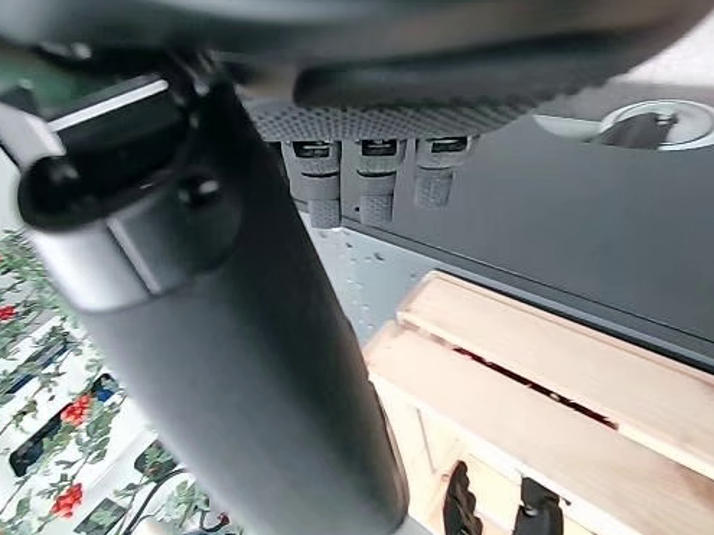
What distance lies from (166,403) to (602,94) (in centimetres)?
68.4

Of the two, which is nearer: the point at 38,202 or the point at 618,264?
the point at 38,202

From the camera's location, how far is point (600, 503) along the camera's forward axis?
1.007 ft

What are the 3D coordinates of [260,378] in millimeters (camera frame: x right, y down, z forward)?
(-15, 17, 66)

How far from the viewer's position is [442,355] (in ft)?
1.352

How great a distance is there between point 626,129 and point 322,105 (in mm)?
585

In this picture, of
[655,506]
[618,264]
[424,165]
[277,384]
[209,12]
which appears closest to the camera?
[209,12]

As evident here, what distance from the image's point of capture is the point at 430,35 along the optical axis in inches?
2.00

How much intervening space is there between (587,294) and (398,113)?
38.7 cm

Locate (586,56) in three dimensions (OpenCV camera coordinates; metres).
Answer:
(0.029, -0.027, 0.059)

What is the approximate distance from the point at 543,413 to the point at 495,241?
185 millimetres

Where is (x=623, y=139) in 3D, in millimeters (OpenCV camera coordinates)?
(307, -149, 533)

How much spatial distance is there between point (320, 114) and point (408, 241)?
43.3 centimetres

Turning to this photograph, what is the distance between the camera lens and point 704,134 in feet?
1.657

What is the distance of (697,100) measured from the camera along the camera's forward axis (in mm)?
547

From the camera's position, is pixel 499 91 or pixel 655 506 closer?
pixel 499 91

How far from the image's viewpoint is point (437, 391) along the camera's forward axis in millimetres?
389

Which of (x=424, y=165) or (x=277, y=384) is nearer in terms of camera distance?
(x=277, y=384)

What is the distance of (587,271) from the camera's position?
1.389 feet

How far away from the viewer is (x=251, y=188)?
0.195 ft

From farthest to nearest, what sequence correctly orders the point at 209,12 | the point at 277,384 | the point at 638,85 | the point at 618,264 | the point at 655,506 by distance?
1. the point at 638,85
2. the point at 618,264
3. the point at 655,506
4. the point at 277,384
5. the point at 209,12

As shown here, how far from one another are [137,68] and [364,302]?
589 mm

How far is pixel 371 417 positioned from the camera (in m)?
0.091
